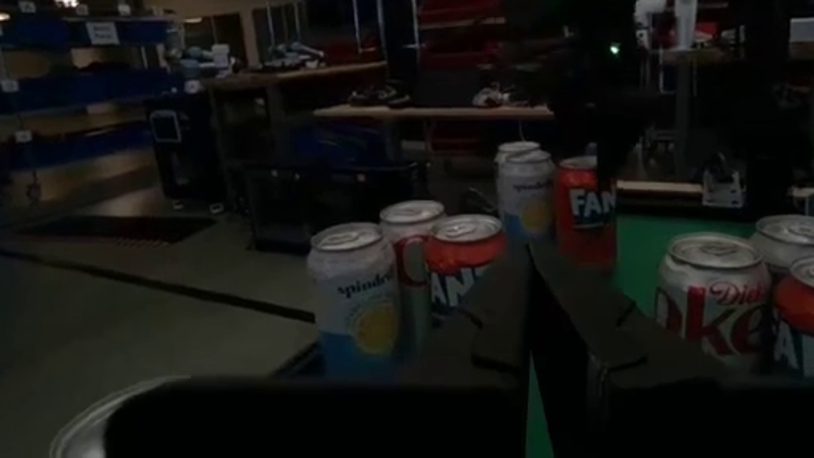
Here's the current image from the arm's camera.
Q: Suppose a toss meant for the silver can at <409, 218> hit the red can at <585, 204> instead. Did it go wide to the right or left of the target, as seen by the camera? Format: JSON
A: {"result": "right"}
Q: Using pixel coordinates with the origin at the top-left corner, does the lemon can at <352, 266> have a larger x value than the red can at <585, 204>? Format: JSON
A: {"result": "no"}
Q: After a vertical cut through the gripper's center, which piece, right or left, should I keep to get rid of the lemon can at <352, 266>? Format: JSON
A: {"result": "right"}
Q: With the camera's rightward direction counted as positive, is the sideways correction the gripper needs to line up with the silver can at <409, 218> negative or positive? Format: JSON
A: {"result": "negative"}
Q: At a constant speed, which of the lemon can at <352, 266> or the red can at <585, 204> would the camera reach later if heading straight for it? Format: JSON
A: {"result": "the red can"}
